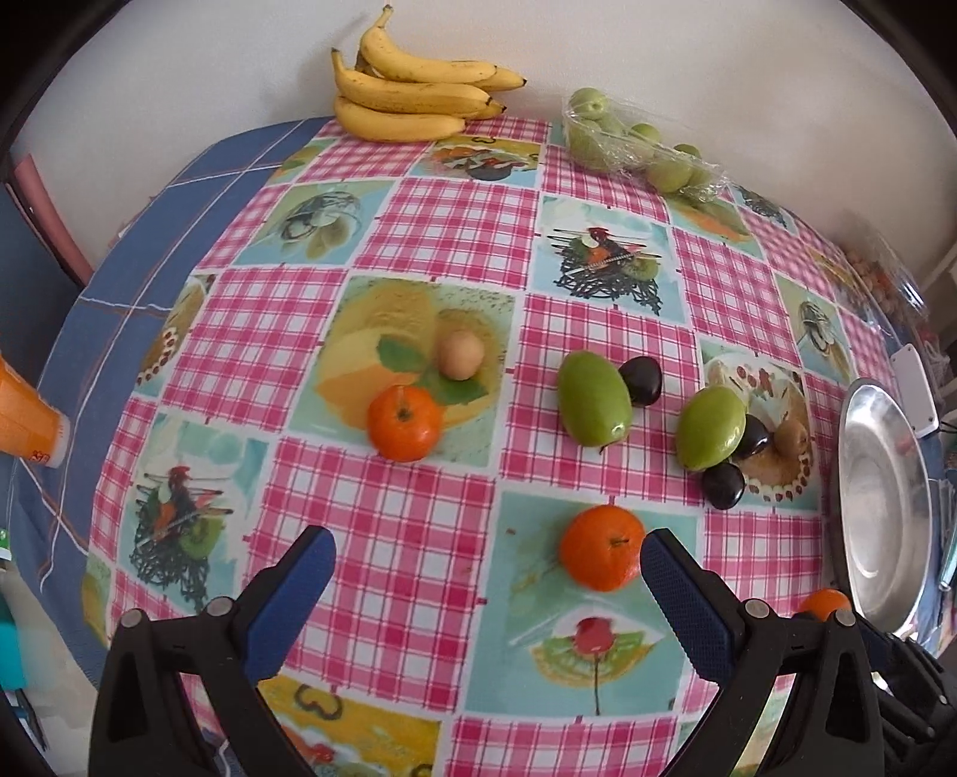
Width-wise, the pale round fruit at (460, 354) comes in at 2.4 cm.
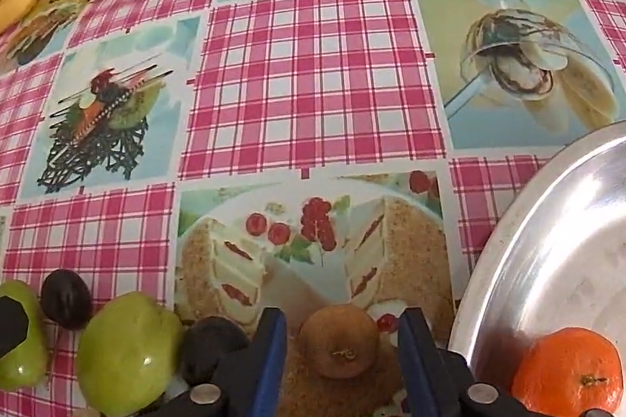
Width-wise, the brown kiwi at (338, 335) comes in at 2.5 cm.
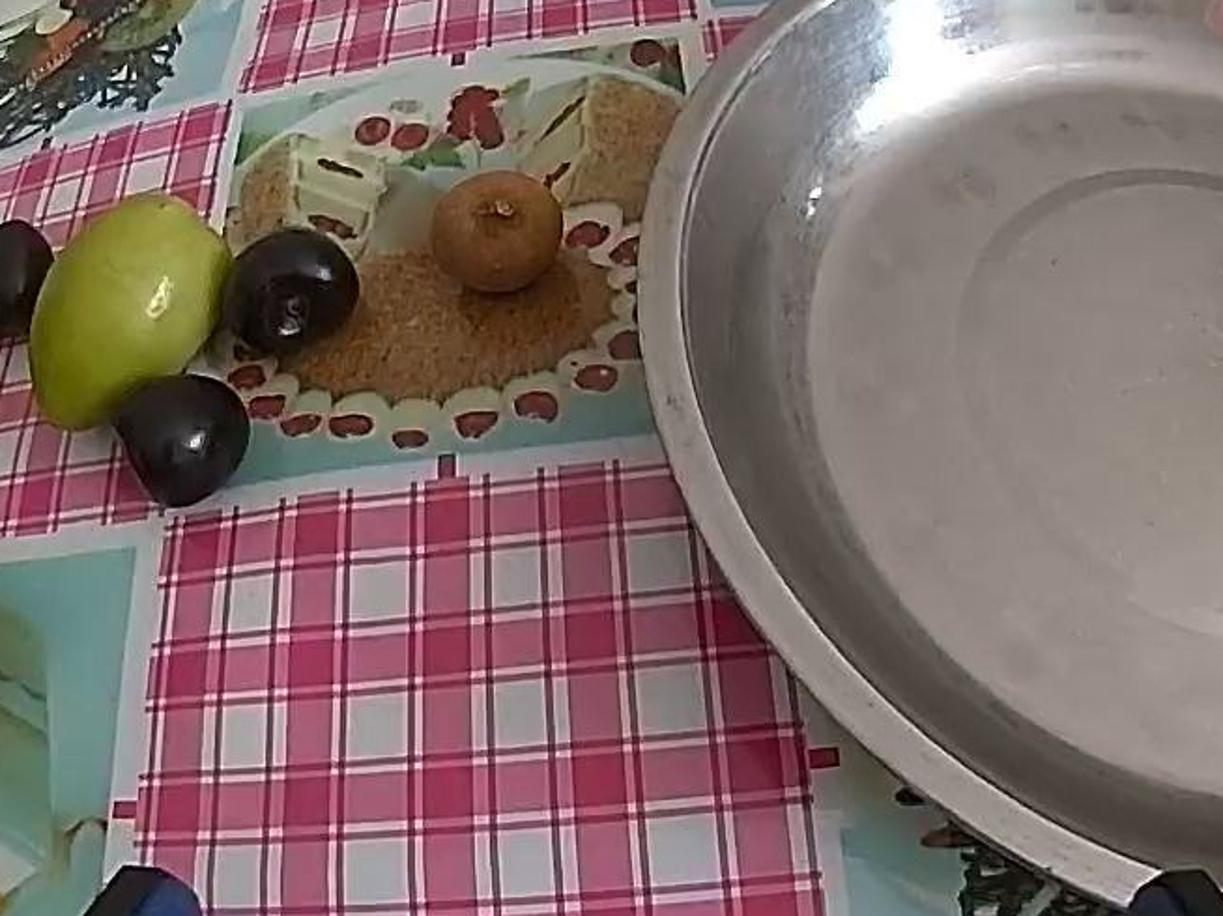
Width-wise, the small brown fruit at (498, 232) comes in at 2.6 cm.
